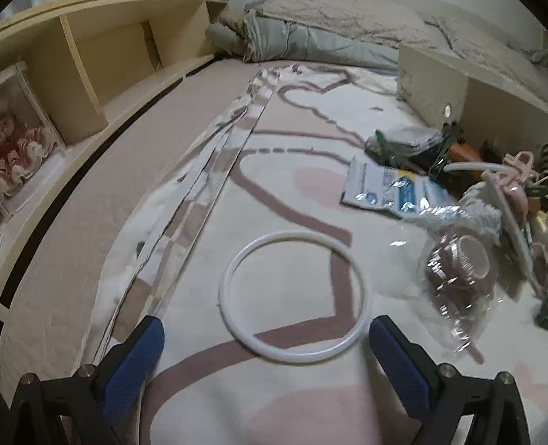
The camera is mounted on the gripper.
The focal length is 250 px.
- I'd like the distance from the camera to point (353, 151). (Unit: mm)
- 235 mm.
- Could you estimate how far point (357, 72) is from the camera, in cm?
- 43.7 cm.
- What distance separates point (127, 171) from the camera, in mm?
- 267 mm.
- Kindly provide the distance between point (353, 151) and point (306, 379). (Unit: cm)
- 21.2 cm.
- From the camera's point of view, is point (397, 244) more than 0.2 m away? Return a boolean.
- False
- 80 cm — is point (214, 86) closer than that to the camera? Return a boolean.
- True
